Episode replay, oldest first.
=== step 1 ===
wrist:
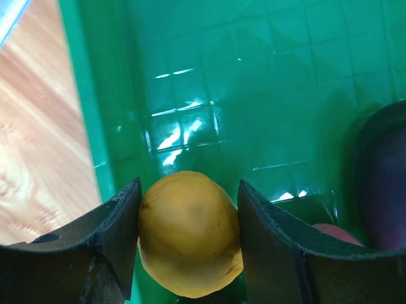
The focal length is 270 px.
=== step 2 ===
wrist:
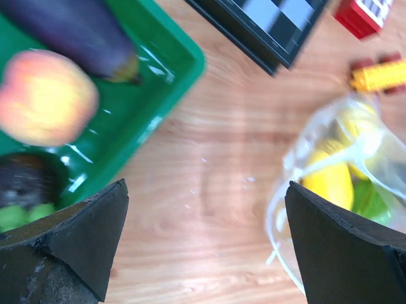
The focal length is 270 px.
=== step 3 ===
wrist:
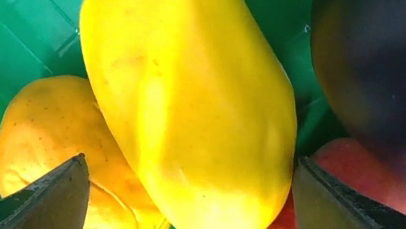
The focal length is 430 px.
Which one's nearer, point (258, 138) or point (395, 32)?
point (395, 32)
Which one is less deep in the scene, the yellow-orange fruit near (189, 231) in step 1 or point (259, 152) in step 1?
yellow-orange fruit near (189, 231) in step 1
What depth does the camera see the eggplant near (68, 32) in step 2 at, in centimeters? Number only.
21.8
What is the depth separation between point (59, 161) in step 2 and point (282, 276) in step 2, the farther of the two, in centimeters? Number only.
9.5
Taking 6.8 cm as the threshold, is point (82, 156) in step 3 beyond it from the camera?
Yes
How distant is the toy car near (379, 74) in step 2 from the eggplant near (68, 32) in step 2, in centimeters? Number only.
40.1
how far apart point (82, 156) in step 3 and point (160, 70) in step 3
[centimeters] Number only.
4.2
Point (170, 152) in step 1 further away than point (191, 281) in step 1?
Yes
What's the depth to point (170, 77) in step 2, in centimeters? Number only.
30.7
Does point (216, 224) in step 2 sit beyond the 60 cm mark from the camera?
No
